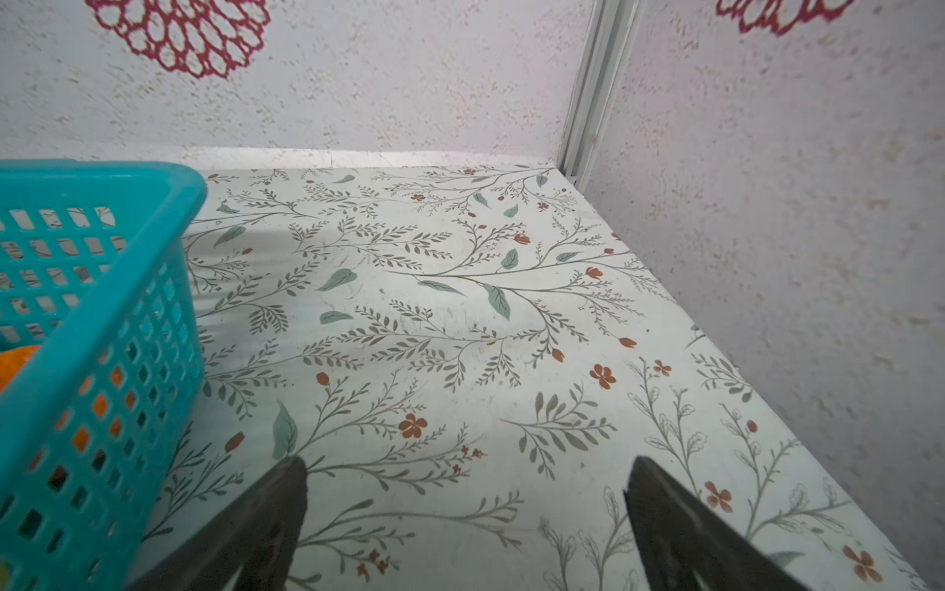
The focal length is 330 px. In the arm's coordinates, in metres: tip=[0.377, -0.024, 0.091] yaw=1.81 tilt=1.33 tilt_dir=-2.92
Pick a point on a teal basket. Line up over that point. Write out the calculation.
Teal basket: at (96, 300)
Going straight down, the gripper lands at: (456, 557)
Gap right in the image ≈ -0.107 m
Gap up in the image ≈ 0.032 m
Image right, in the arm's axes = (cos(yaw), sin(yaw)) = (cos(1.81), sin(1.81)) = (-0.237, 0.972)
Image up, in the arm's axes = (-sin(yaw), cos(yaw)) = (-0.972, -0.237)
Move = gap right · image right + gap up · image up = -0.107 · (-0.237, 0.972) + 0.032 · (-0.972, -0.237) = (-0.006, -0.112) m
New position = tip + move = (0.377, -0.024) + (-0.006, -0.112) = (0.371, -0.136) m
Distance to move = √((-0.006)² + (-0.112)²) = 0.112 m
Lined up before the move (within 0.02 m)? 0.112 ≥ 0.02, so no
